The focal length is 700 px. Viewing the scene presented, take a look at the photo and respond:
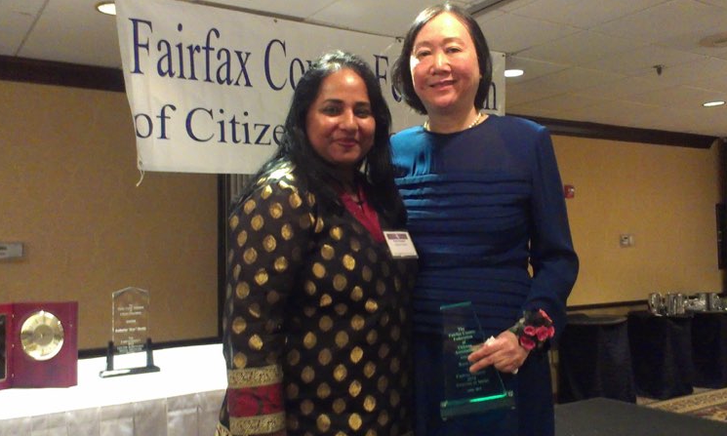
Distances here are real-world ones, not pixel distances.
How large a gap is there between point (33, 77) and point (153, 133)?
1.82m

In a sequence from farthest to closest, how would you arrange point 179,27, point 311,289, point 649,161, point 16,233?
point 649,161 → point 16,233 → point 179,27 → point 311,289

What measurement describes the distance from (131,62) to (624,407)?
7.95 ft

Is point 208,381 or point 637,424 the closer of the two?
point 208,381

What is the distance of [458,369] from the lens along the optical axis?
1.25m

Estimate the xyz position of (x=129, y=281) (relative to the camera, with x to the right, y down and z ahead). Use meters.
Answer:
(-1.39, 0.38, 4.16)

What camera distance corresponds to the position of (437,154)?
1.38 metres

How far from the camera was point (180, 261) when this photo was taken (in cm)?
430

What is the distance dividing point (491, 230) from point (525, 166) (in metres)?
0.14

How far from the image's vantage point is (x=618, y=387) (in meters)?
5.16

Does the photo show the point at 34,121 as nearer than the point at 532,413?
No

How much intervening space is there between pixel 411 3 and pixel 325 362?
2069 mm

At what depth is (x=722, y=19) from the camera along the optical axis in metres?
3.24

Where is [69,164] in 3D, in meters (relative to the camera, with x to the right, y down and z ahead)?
(-1.67, -0.31, 3.98)

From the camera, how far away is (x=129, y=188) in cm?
415

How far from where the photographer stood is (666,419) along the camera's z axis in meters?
2.70

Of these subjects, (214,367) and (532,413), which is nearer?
(532,413)

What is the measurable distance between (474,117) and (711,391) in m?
5.54

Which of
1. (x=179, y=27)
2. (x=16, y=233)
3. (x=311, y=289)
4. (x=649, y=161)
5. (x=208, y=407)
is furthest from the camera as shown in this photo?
(x=649, y=161)

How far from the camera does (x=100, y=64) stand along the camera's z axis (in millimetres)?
3919

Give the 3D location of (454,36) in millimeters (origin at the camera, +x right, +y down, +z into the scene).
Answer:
(175, -350, 1343)

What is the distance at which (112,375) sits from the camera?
6.64ft

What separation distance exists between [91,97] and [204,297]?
137cm
